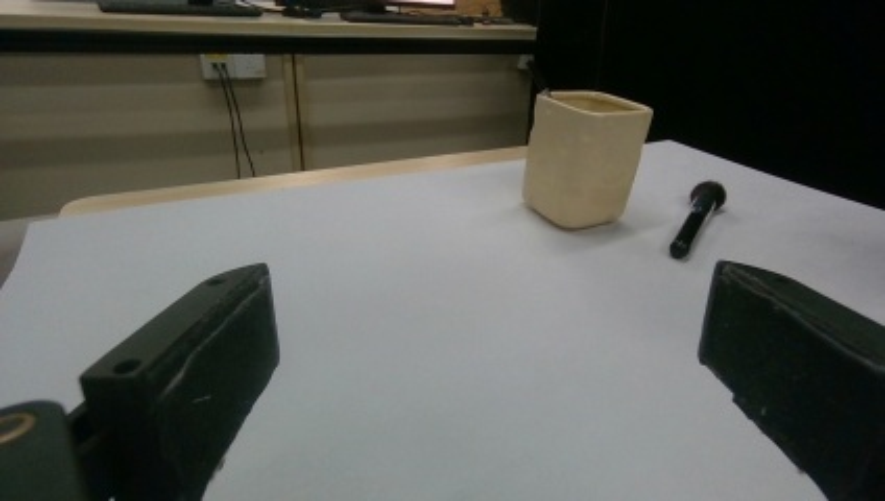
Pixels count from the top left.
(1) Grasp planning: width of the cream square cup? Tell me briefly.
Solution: Roughly 4 inches.
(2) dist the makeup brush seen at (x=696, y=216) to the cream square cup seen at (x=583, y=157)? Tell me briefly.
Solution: About 6 inches apart.
